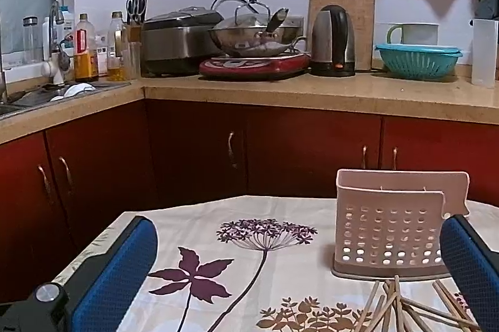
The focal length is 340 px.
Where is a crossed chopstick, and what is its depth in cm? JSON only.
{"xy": [406, 308], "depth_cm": 38.0}
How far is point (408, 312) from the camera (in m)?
0.374
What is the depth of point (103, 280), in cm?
7.2
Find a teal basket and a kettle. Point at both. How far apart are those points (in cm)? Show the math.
Teal basket: pixel (406, 60), depth ≈ 101.9 cm
Kettle: pixel (332, 30), depth ≈ 104.7 cm
Offset in the image plane ≈ 24.8 cm
Depth offset = 104.7 - 101.9 = 2.8 cm
Straight-line distance = sqrt(offset in the image plane^2 + depth offset^2) = sqrt(24.8^2 + 2.8^2) = 25.0 cm
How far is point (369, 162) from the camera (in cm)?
82.0
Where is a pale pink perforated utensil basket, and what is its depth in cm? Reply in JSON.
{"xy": [390, 215], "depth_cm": 41.5}
